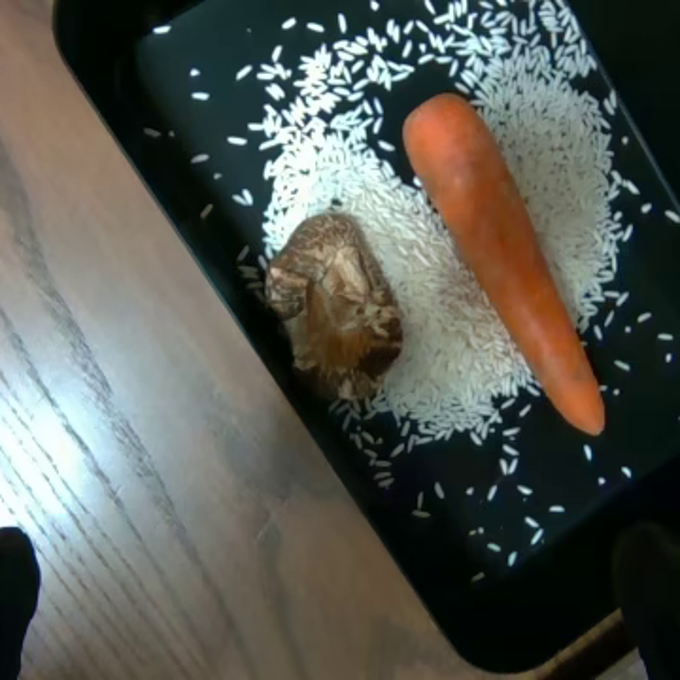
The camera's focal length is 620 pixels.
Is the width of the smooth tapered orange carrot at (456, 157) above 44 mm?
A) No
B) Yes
A
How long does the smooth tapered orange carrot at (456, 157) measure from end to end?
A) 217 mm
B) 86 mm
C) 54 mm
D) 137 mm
D
